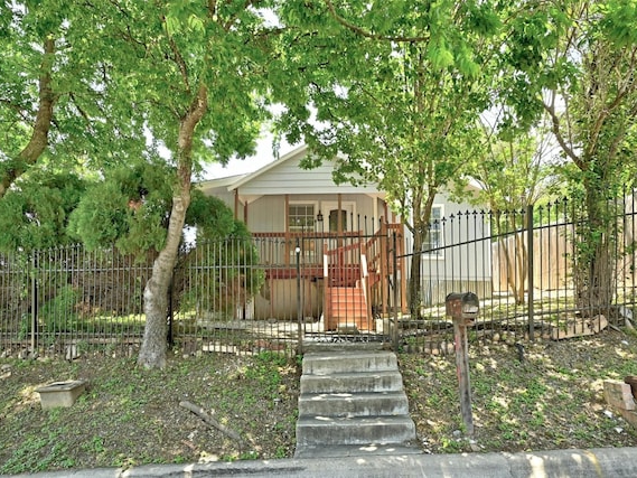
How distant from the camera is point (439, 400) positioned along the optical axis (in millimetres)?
4725

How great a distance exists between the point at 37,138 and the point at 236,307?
549 centimetres

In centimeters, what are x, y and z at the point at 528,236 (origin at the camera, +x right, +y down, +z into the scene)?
(326, -3, 587)

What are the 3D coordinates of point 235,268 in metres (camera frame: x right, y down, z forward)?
(-1.41, 0.49, 6.28)

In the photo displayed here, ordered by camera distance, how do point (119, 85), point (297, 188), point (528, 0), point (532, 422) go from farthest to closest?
point (297, 188) > point (119, 85) > point (528, 0) > point (532, 422)

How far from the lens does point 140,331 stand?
610 centimetres

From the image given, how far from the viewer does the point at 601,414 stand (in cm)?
438

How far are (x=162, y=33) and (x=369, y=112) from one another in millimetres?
3599

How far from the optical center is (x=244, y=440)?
4.20 metres

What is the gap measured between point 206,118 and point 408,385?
533 centimetres

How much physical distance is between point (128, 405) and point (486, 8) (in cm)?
613

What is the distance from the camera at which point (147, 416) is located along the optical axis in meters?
4.55

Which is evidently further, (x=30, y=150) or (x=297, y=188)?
(x=297, y=188)

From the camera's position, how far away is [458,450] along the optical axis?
3962 mm

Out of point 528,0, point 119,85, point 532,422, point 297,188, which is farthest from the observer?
point 297,188

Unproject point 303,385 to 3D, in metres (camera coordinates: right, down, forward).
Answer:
(-0.19, 1.90, 4.82)

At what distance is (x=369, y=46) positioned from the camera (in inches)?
213

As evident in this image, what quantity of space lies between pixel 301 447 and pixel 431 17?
4.48 m

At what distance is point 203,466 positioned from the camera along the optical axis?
3.77 m

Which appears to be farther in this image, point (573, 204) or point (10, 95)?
point (10, 95)

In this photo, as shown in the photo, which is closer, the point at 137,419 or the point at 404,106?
the point at 137,419

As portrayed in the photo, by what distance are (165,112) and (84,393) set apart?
467 cm

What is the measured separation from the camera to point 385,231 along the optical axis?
27.0ft
